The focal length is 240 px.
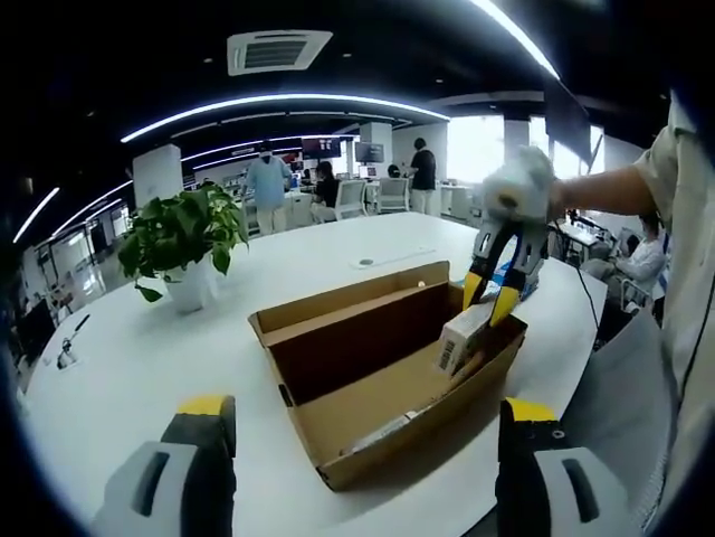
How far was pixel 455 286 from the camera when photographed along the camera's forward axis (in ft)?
1.17

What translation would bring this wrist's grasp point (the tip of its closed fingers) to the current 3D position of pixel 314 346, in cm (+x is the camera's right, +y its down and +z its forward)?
(-6.3, 1.4, 14.9)

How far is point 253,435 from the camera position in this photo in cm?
22.3

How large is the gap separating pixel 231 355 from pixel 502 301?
16.17 inches

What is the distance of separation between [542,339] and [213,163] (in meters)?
7.19

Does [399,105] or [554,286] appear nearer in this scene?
[554,286]

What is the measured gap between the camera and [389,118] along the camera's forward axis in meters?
4.75

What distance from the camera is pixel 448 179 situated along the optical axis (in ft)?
15.28

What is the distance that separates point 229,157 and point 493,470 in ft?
23.58

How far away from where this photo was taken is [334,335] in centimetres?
28.4

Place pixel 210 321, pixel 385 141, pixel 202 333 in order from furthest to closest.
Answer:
pixel 385 141
pixel 210 321
pixel 202 333

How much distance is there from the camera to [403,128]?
5428 mm

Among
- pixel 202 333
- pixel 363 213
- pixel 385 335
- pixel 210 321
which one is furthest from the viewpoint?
pixel 363 213

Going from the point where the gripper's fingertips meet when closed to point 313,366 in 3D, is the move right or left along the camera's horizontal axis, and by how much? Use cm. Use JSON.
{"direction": "left", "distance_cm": 6.7}

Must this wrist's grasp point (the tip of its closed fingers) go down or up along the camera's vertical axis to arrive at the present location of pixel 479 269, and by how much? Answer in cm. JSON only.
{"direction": "up", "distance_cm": 7.8}

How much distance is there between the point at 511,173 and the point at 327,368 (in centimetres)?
31.7

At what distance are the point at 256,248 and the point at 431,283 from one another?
29.10 inches

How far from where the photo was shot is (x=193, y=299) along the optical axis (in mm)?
458

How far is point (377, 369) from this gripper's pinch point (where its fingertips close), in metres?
0.21

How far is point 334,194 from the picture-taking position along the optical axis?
2.55 meters

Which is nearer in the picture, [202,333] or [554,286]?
[202,333]

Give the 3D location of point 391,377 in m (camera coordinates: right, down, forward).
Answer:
(0.031, 0.117, 0.309)

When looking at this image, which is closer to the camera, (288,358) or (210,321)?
(288,358)

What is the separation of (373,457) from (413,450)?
73 millimetres

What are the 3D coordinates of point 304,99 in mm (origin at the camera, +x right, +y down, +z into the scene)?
(-1213, -3641, 3191)

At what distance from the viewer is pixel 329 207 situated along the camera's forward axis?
2652 millimetres

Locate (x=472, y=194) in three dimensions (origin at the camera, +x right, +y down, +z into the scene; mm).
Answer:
(2019, -1928, 4011)
